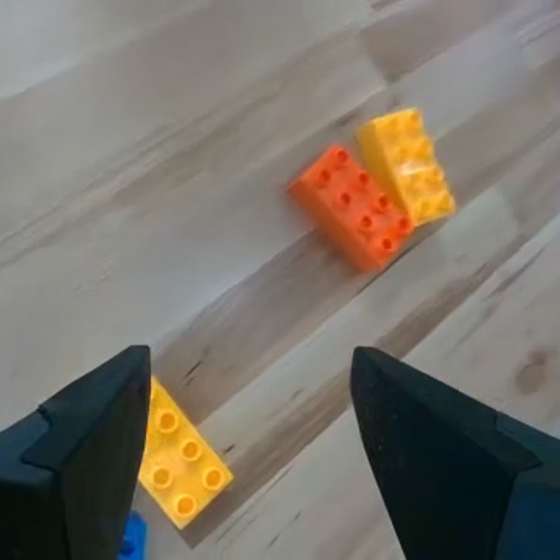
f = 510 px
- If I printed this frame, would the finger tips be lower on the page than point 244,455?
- No
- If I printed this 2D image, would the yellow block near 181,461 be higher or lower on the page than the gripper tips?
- Lower
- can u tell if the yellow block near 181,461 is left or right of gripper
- Left
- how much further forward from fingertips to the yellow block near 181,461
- About 7.9 cm
